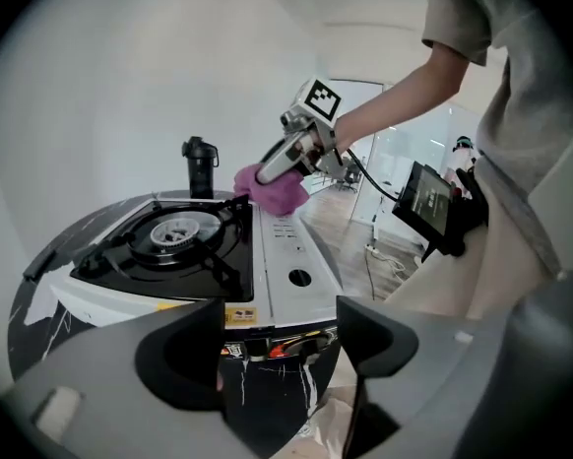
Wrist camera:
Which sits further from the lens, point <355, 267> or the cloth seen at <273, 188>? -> Point <355, 267> is further.
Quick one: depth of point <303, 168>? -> Maybe 27.0 cm.
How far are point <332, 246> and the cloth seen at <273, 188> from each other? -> Just about 172.4 cm.
